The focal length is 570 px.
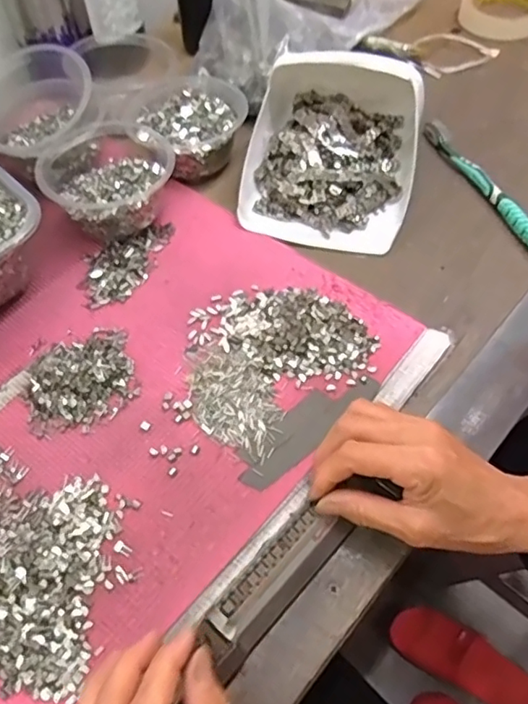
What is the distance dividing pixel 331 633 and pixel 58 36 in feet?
2.022

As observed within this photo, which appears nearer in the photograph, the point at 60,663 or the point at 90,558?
the point at 60,663

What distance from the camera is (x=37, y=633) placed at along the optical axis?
1.113ft

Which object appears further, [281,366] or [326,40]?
[326,40]

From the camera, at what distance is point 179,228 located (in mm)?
522

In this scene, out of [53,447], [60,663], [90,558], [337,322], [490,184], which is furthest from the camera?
[490,184]

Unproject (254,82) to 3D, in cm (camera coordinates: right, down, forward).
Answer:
(-1.0, -27.8, 58.9)

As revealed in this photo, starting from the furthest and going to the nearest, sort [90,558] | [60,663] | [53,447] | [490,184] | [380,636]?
[380,636] > [490,184] > [53,447] > [90,558] > [60,663]

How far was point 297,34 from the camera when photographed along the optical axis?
2.043ft

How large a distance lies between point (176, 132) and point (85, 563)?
0.389 metres

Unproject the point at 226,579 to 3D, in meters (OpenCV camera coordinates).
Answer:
(-0.024, 0.143, 0.361)

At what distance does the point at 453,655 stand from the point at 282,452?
72.3 cm

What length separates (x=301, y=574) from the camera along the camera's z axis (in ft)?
1.188

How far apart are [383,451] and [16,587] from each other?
242 mm

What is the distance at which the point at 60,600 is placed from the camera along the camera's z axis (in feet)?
1.152

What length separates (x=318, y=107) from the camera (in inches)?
21.70

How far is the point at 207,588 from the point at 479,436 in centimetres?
21.5

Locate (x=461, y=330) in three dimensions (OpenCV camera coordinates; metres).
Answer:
(0.155, -0.017, 0.469)

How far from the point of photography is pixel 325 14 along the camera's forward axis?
0.724m

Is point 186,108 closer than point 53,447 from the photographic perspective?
No

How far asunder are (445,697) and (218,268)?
82.2 cm

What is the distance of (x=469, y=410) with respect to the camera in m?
0.424

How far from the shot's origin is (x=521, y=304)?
476 millimetres
